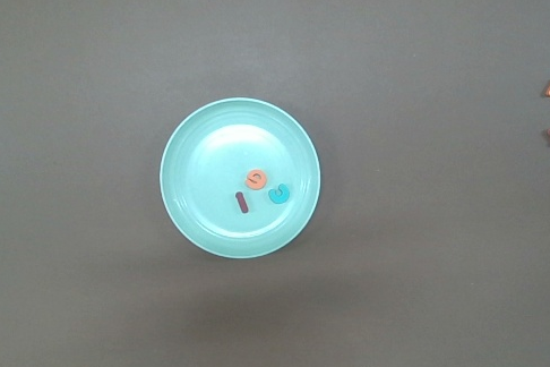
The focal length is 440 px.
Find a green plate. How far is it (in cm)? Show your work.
Position in the image: (235, 216)
Endpoints: (239, 97), (239, 257)
Size in the image = 257 - 97 = 160 px
Real size ≈ 19.7 cm
Depth = focal length · real size / size in the image = 440 · 19.7 / 160 = 54.2 cm
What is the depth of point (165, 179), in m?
0.541
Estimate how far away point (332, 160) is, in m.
0.562
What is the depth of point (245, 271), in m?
0.582
